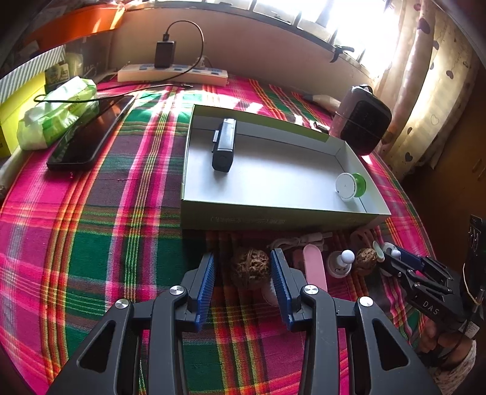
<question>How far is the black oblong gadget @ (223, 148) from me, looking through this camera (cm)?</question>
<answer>16.6</answer>
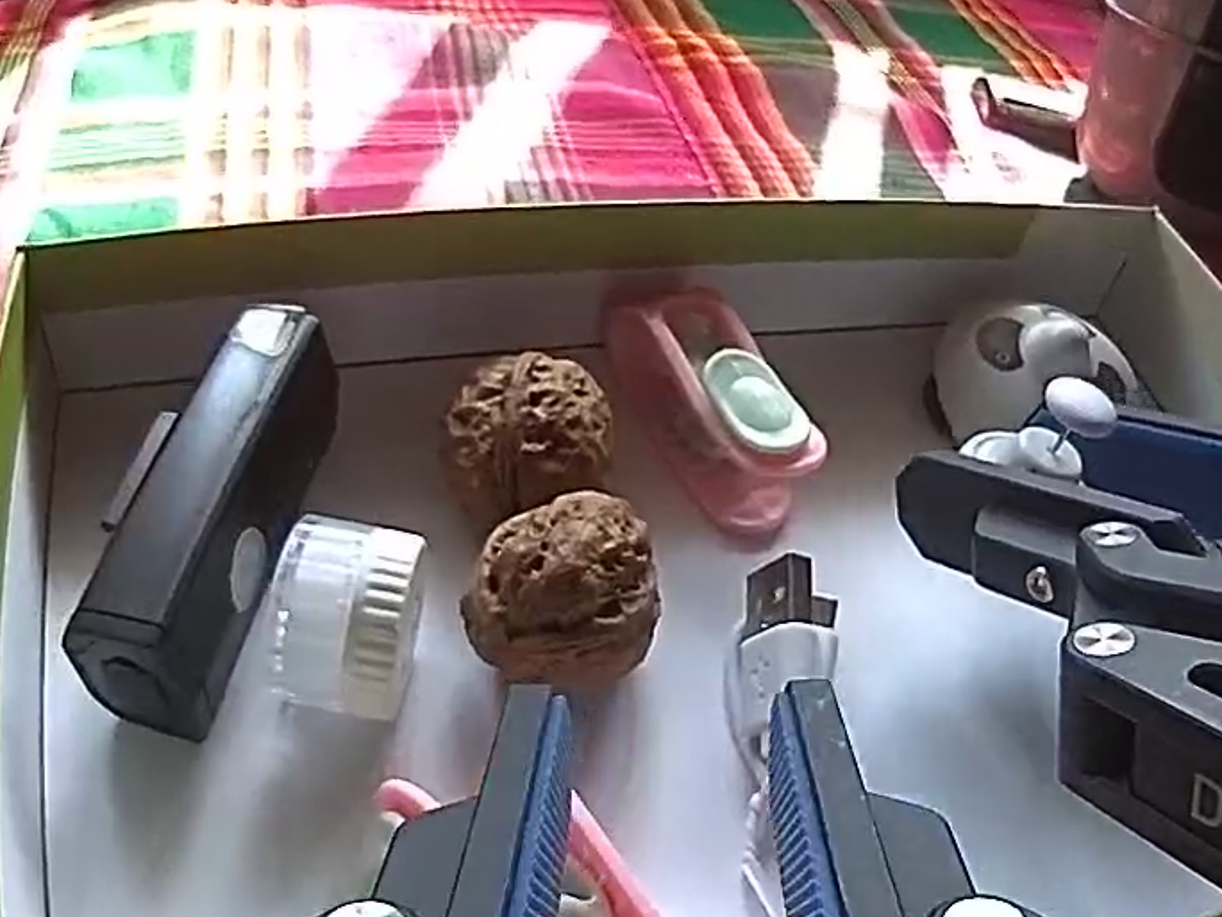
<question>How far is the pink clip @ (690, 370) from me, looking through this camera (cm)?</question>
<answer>19.0</answer>
